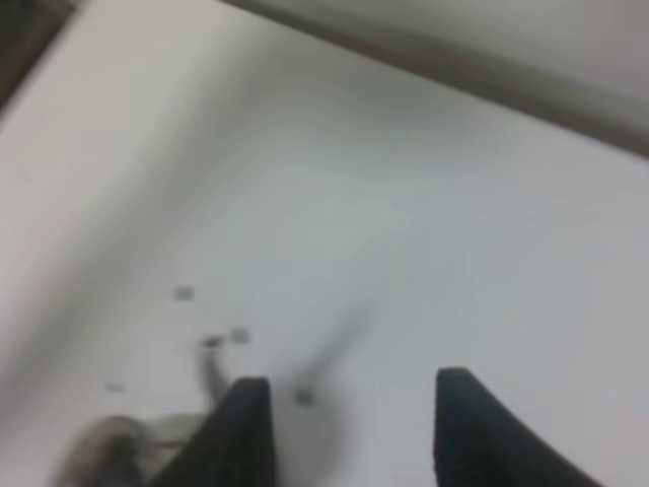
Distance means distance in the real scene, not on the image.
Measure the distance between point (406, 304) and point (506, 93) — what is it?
0.543 feet

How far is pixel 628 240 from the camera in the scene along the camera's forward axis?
0.30 metres

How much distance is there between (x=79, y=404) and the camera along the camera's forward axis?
434mm

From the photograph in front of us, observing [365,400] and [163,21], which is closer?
[365,400]

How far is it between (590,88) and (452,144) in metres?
0.09

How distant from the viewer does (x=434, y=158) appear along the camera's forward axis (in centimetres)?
37.4

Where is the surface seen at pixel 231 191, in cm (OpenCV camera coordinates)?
(-6.6, -4.1, 44.2)

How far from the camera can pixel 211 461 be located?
85 mm

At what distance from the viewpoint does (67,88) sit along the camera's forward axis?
2.066ft

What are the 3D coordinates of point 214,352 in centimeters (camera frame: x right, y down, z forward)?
(-7.0, 6.7, 39.5)

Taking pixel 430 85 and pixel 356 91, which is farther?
pixel 356 91

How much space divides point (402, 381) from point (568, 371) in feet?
0.27

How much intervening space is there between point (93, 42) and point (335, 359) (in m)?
0.47

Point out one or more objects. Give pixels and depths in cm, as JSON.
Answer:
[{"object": "teapot", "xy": [112, 451], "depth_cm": 40.2}]

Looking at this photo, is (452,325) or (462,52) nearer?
(452,325)

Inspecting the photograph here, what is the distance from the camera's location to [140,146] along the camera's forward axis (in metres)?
0.52

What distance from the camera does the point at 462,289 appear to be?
1.091ft

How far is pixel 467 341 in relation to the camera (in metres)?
0.32
